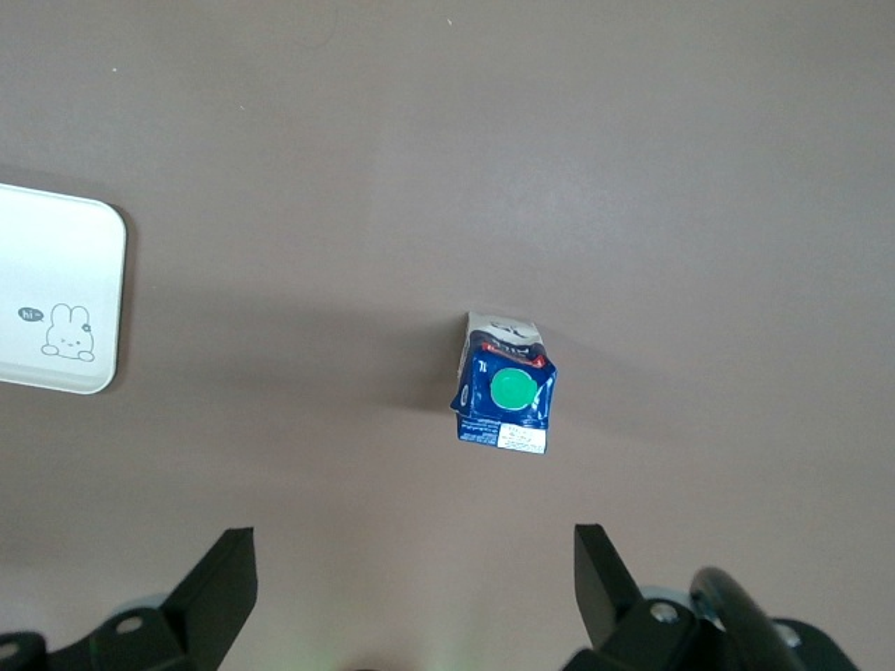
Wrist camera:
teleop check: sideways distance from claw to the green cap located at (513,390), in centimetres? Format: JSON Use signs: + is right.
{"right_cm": 6.2}
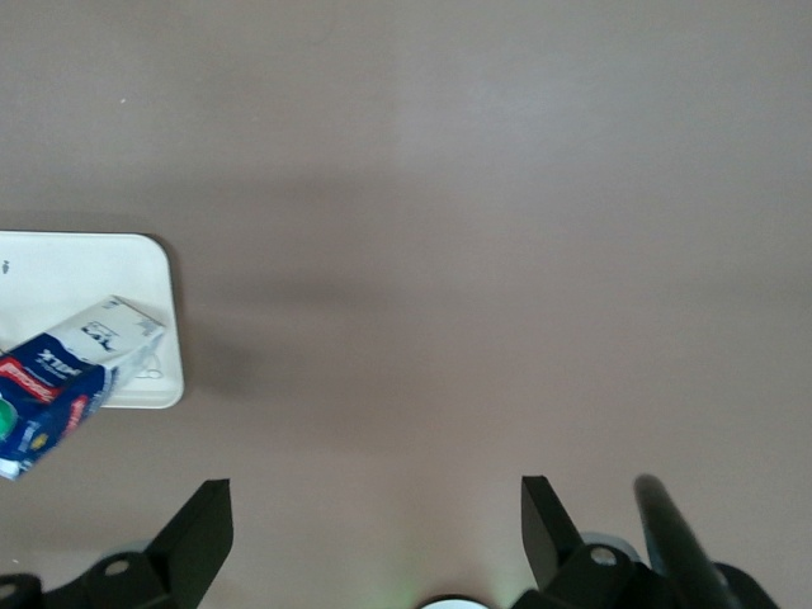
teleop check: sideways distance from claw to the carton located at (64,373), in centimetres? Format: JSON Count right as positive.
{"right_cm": -30.4}
